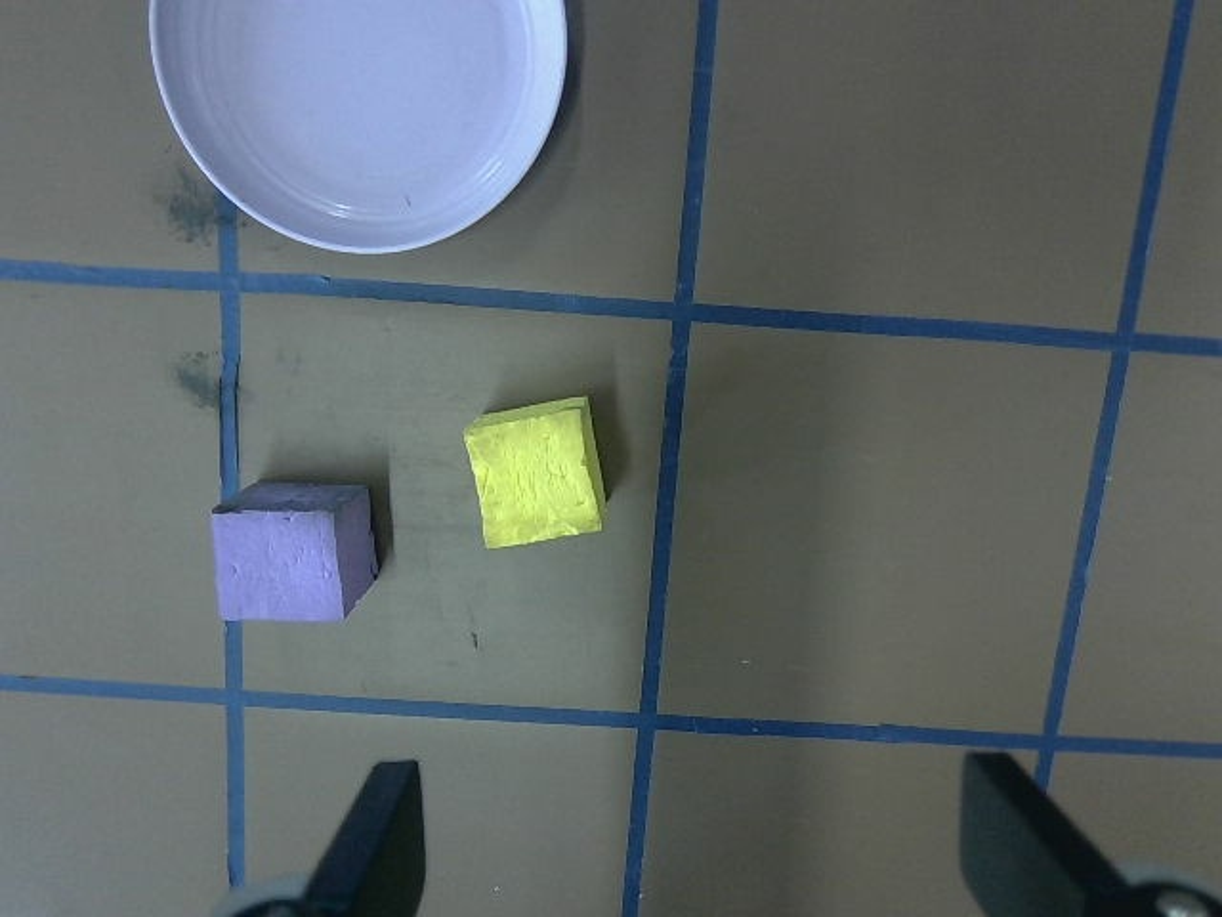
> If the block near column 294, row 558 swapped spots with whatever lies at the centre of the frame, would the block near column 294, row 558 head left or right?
Right.
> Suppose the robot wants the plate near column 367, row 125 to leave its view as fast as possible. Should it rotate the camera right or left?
Right.
